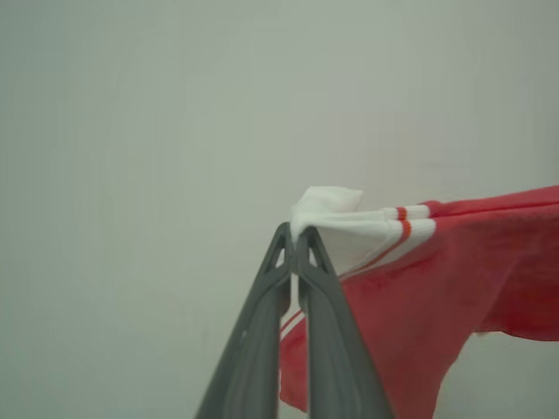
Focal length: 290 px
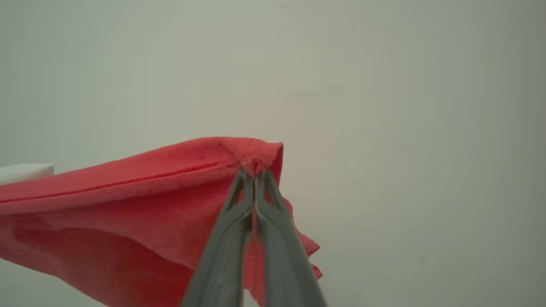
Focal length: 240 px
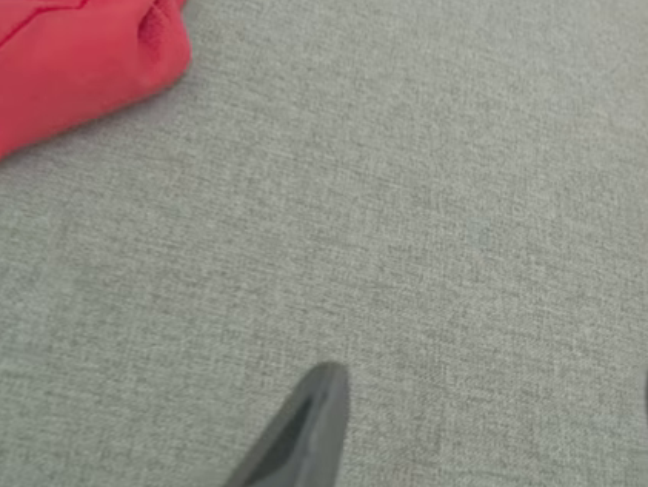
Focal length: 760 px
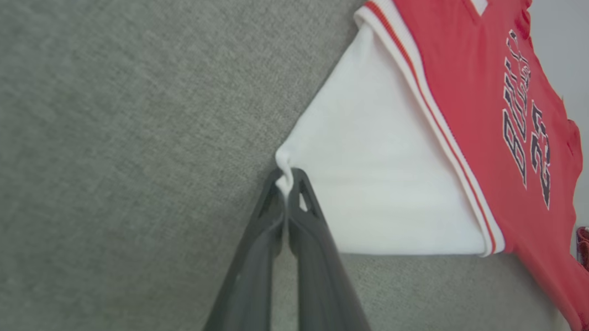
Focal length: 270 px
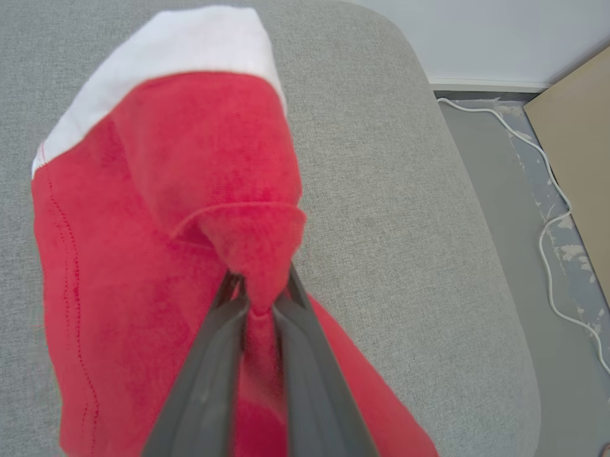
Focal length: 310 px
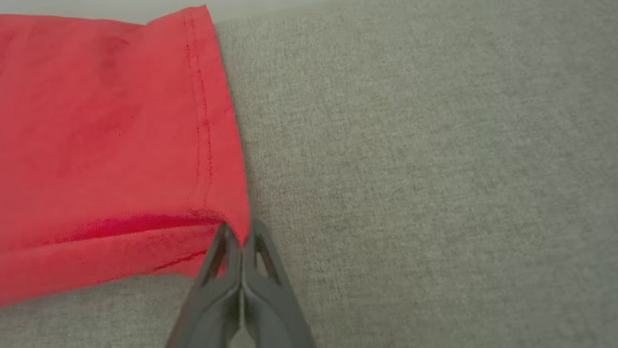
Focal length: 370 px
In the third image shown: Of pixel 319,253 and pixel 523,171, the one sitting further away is pixel 523,171.
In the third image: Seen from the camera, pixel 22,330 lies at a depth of 17.7 centimetres.
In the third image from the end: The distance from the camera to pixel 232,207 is 9.8 centimetres.
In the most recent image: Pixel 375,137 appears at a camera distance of 16.0 centimetres.
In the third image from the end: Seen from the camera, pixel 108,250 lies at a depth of 7.8 centimetres.
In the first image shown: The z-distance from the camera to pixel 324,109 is 43.3 centimetres.
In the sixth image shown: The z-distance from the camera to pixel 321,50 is 20.0 centimetres.
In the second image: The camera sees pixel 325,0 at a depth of 40.9 centimetres.
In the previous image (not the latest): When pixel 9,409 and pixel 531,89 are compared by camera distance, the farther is pixel 531,89.
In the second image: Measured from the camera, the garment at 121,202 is 12.8 centimetres away.
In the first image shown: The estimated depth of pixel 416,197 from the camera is 45.0 centimetres.
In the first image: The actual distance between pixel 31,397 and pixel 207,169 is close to 38.7 centimetres.
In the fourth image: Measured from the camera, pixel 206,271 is 9.6 centimetres away.
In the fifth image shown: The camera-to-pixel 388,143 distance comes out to 26.9 centimetres.
